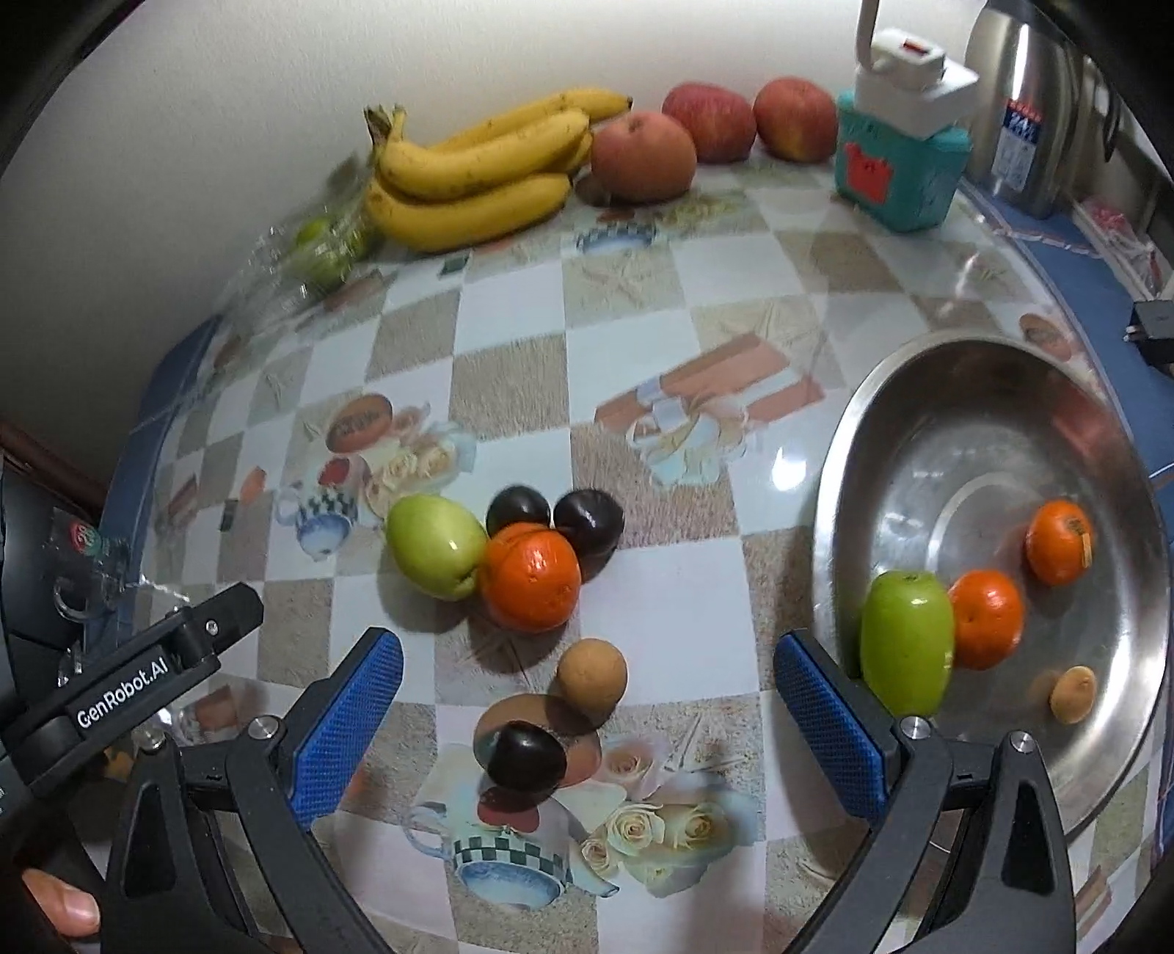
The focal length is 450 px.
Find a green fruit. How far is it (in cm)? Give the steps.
Position in the image: (438, 541)
Edges: (421, 589), (444, 498)
Size in pixels = √((444 - 421)² + (589 - 498)²) = 94 px
Real size ≈ 3.7 cm
Distance = focal length × real size / size in pixels = 450 × 3.7 / 94 = 17.7 cm
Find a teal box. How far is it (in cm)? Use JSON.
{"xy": [902, 180], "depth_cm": 16.9}
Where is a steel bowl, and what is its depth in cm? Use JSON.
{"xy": [960, 432], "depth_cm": 15.5}
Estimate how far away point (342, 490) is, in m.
0.227
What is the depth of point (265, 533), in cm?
23.5
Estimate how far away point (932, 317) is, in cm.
17.8
